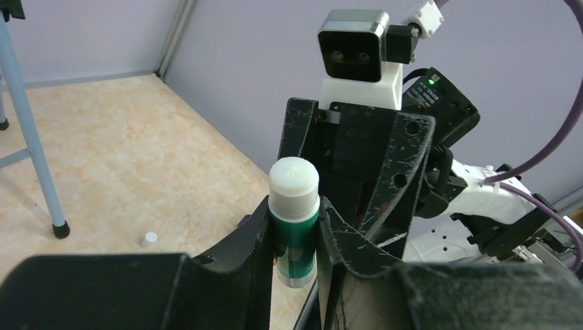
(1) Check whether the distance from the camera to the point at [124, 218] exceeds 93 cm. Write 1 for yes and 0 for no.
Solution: 0
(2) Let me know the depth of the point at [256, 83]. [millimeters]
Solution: It's roughly 834 mm from the lens.
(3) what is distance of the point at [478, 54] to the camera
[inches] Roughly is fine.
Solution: Depth: 25 in.
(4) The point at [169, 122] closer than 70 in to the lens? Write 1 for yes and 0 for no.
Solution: 1
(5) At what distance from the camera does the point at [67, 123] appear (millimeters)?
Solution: The camera is 585 mm from the point at [67, 123].
